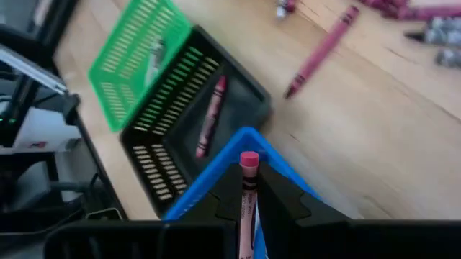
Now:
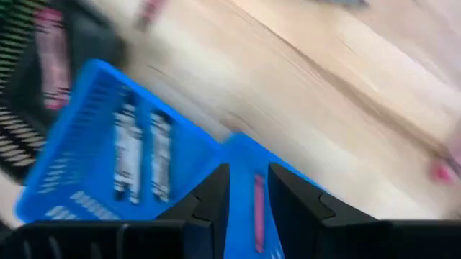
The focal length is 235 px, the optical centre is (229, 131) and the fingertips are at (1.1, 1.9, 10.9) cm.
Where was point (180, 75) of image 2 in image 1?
[309, 140]
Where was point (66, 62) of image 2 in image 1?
[214, 121]
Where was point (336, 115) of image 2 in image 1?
out of view
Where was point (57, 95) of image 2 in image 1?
[203, 146]
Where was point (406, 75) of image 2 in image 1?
out of view
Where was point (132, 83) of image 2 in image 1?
[268, 146]
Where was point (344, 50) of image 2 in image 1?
out of view
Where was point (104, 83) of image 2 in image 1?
[246, 146]
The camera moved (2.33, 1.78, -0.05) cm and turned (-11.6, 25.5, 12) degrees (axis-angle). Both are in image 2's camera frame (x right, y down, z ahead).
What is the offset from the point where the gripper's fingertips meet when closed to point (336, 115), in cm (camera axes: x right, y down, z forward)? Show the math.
Match in image 1: out of view, so can't triangulate
Depth by eye ≈ 20.2 cm
Right of the camera = (x − centre x) × depth ÷ focal length = (336 − 229) × 20.2 ÷ 235 = 9.2 cm
Down from the camera = (y − centre y) × depth ÷ focal length = (115 − 131) × 20.2 ÷ 235 = -1.4 cm
From the fingertips = (right, down, depth) − fingertips = (9.2, -1.4, 20.2) − (1.1, 1.9, 10.9) = (8.1, -3.3, 9.3) cm
Between the fingers? no
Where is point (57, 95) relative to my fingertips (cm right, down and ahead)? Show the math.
Match in image 1: (203, 146)
Lens distortion: small, but there's too little parallax to triangulate reliably
Depth by eye ≈ 22.1 cm
Right of the camera ≈ -16.4 cm
Down from the camera ≈ -3.4 cm
From the fingertips = (right, down, depth) − fingertips = (-16.4, -3.4, 22.1) − (1.1, 1.9, 10.9) = (-17.5, -5.3, 11.2) cm
Between the fingers? no
